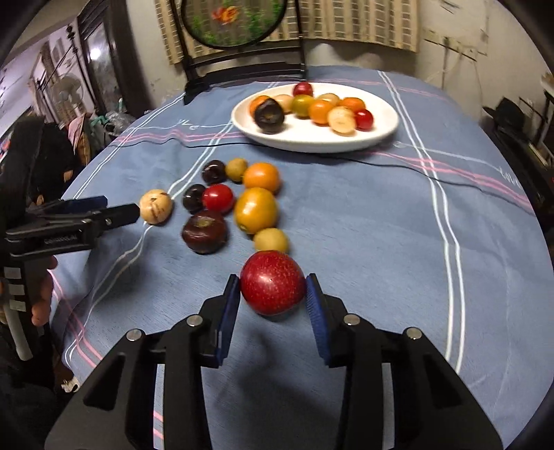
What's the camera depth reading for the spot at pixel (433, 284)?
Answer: 13.0 cm
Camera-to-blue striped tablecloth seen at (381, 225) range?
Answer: 17.2 cm
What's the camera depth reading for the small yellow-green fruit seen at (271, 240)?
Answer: 15.9 cm
